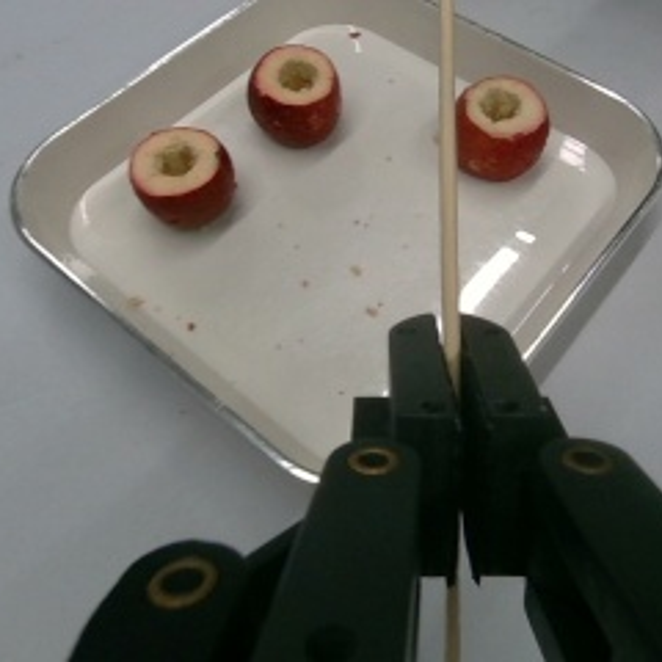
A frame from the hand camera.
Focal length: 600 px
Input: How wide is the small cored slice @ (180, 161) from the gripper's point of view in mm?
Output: 28 mm.
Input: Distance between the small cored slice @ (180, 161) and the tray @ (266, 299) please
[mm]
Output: 50 mm.
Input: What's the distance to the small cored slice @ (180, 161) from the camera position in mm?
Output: 178 mm.
